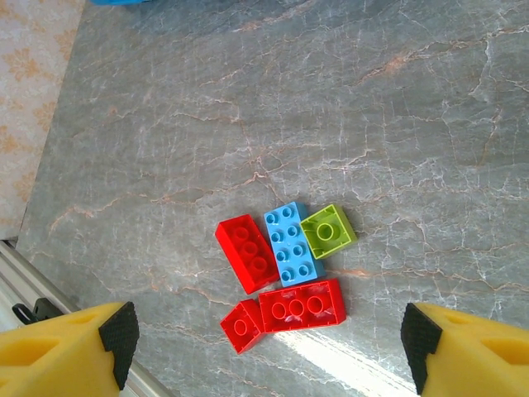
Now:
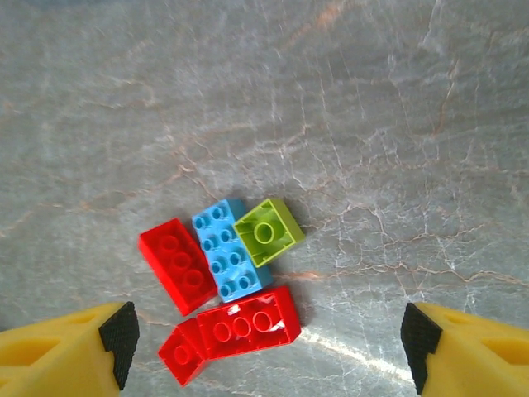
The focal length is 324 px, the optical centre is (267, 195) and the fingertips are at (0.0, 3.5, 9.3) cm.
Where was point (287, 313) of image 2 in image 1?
[336, 301]
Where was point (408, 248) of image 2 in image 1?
[446, 257]
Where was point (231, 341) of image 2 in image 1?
[285, 318]
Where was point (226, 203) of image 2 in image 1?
[294, 205]
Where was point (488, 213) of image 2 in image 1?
[518, 235]
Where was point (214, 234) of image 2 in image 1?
[281, 229]
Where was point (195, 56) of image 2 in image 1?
[278, 86]
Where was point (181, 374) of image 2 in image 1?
[238, 343]
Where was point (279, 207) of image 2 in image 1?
[340, 213]
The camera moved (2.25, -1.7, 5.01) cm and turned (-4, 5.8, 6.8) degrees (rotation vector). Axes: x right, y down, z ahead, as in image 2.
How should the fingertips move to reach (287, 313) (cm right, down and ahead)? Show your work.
Match in image 1: (336, 301)
Lens distortion: small
Without the rotation = (336, 301) rotated by (4, -5.8, -6.8) degrees = (312, 268)
Shift in y = 268 − 313 = -45 px
Pixels from centre = 268 − 195 = 73 px
Depth = (focal length × move down − pixels from centre × move ahead) ÷ shift = (324 × (-1.7) − 73 × 5.01) ÷ (-45) = (-550.8 − 365.73) ÷ (-45) = -916.53 ÷ (-45) = 20.4 cm
Right of the camera = (x − centre x) × depth ÷ focal length = (287 − 267) × 20.4 ÷ 324 = 1.3 cm
Down from the camera = (y − centre y) × depth ÷ focal length = (313 − 195) × 20.4 ÷ 324 = 7.4 cm
From the fingertips = (right, down, depth) − fingertips = (1.3, 7.4, 20.4) − (0.0, 3.5, 9.3) = (1.3, 3.9, 11.1) cm
Between the fingers? no
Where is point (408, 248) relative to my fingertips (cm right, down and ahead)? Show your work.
Match in image 1: (446, 257)
Lens distortion: small
Without the rotation = (446, 257) rotated by (4, -5.8, -6.8) degrees = (408, 213)
Shift in y = 213 − 248 = -35 px
Pixels from centre = 213 − 195 = 18 px
Depth = (focal length × move down − pixels from centre × move ahead) ÷ shift = (324 × (-1.7) − 18 × 5.01) ÷ (-35) = (-550.8 − 90.18) ÷ (-35) = -640.98 ÷ (-35) = 18.3 cm
Right of the camera = (x − centre x) × depth ÷ focal length = (408 − 267) × 18.3 ÷ 324 = 8.0 cm
Down from the camera = (y − centre y) × depth ÷ focal length = (248 − 195) × 18.3 ÷ 324 = 3.0 cm
From the fingertips = (right, down, depth) − fingertips = (8.0, 3.0, 18.3) − (0.0, 3.5, 9.3) = (8.0, -0.5, 9.0) cm
Between the fingers? no
